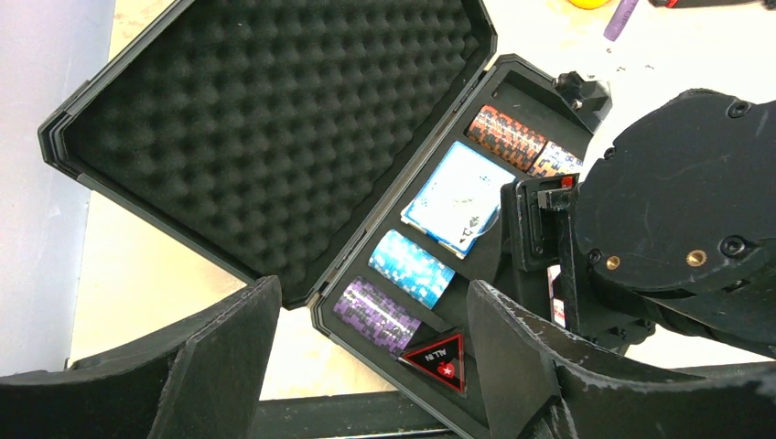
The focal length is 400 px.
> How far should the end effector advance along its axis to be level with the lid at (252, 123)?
roughly 16.9 centimeters
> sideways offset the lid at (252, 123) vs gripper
9.8 centimeters left
